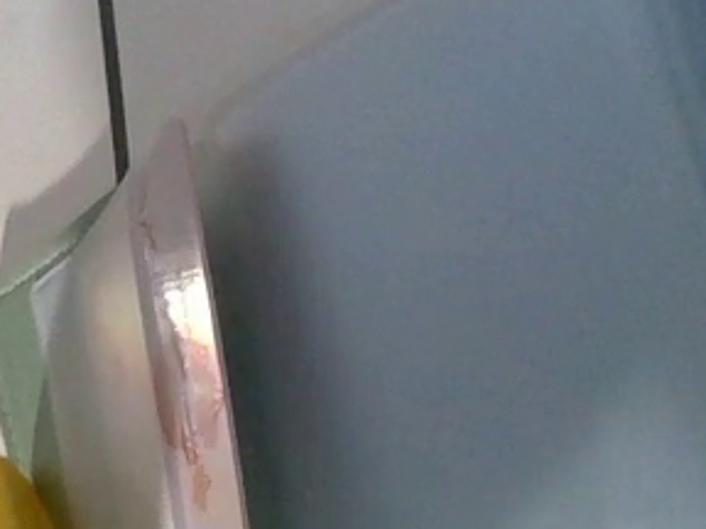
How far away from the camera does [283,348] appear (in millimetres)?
130

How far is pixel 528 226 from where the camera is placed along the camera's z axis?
106 mm

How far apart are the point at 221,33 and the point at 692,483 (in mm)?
85

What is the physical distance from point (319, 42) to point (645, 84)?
0.044 meters

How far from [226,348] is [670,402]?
6.4cm

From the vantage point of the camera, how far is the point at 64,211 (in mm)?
165

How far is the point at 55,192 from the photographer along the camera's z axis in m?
0.167

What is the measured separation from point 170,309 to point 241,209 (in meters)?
0.018

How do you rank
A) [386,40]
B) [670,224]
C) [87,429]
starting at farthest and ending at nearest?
1. [87,429]
2. [386,40]
3. [670,224]

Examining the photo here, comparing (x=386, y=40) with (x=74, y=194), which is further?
(x=74, y=194)

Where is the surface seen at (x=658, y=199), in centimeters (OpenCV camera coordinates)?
(2.9, -0.6, 9.8)

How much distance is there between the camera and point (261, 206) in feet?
0.437

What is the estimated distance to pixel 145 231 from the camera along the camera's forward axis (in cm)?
13.1

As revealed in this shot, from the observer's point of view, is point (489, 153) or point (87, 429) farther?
point (87, 429)

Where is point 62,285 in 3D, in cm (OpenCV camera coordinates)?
(-4.9, 0.3, 15.9)

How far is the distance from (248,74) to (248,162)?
12 millimetres

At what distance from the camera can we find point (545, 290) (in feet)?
0.344

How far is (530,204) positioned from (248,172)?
0.144 feet

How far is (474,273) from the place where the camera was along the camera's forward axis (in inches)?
4.35

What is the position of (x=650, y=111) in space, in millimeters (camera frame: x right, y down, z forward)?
(28, -14, 98)

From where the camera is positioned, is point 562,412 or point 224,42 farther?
point 224,42

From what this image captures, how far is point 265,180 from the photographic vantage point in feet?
0.435

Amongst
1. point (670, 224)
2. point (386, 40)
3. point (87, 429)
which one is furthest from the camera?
point (87, 429)
